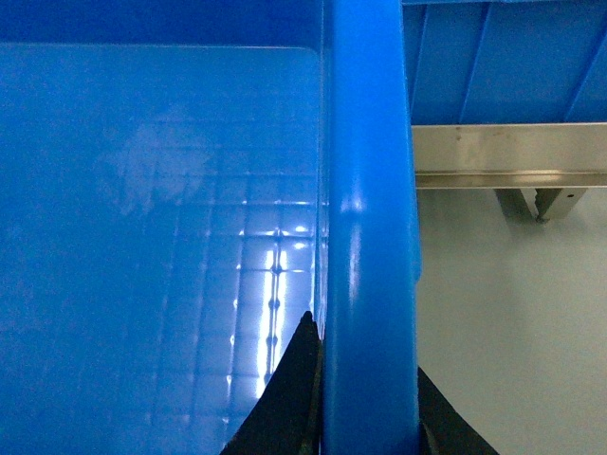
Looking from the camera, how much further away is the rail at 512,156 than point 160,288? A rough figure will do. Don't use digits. Three hundred two millimetres
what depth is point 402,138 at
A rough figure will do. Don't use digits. Seventy-eight millimetres
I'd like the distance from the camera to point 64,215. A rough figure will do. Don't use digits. Two hundred forty-nine millimetres
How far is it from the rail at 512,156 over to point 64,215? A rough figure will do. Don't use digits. Five hundred thirty-eight millimetres
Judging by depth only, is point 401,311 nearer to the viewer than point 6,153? Yes
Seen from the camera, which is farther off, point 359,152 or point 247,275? Point 247,275
